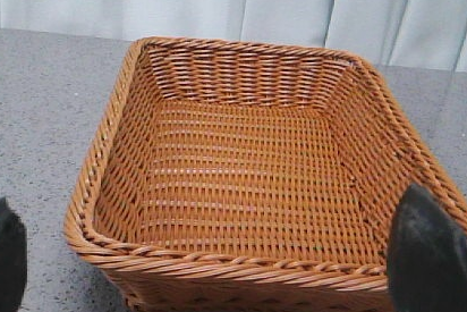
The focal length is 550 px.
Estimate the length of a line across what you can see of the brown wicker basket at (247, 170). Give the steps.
Physical size: about 24.4 cm
Edges: (81, 172), (454, 185)
Apparent size = sqrt((454 - 81)^2 + (185 - 172)^2) = 373 px
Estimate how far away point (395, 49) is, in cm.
76.7
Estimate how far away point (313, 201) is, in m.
0.44
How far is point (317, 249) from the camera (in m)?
0.39
